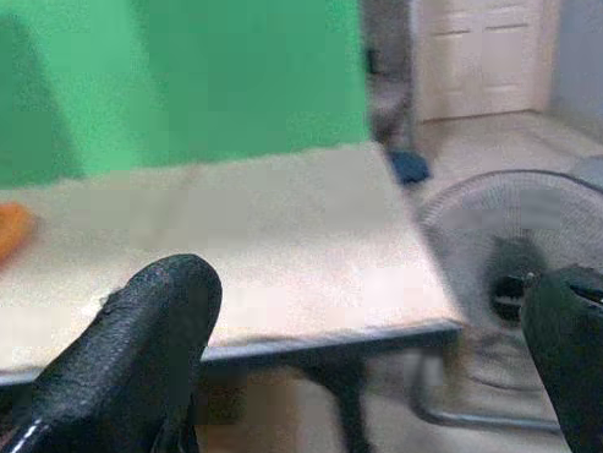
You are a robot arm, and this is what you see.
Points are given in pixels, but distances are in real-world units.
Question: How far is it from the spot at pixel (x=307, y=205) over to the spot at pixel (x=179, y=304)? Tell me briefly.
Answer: Close to 375 millimeters.

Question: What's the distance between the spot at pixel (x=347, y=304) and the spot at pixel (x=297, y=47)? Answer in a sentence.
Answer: The distance is about 331 millimeters.

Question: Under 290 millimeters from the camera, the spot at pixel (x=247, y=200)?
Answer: no

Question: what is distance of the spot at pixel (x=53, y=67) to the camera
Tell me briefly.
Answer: Looks like 561 millimeters.

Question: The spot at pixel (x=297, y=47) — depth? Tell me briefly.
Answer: Depth: 536 millimeters.

